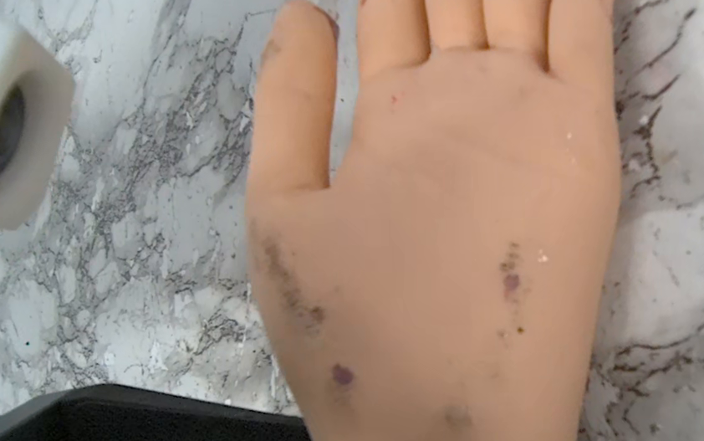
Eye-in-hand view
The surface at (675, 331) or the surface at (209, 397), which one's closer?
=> the surface at (675, 331)
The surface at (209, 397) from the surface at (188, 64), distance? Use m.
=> 0.143m
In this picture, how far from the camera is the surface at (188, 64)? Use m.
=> 0.305m
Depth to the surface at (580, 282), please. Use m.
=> 0.099m
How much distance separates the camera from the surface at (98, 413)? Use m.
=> 0.147m
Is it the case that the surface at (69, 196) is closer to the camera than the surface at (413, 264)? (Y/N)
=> N
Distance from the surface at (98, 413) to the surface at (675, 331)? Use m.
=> 0.130m
